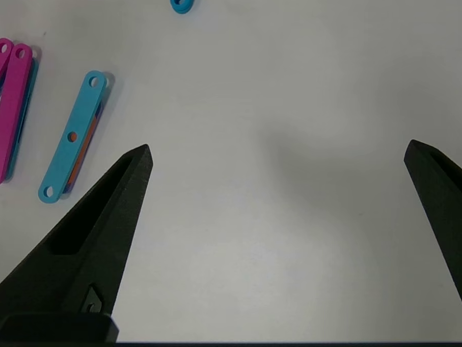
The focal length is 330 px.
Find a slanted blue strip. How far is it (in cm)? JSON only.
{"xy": [90, 93], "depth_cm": 27.9}
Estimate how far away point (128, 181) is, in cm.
10.2
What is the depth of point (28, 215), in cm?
29.2
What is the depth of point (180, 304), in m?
0.26
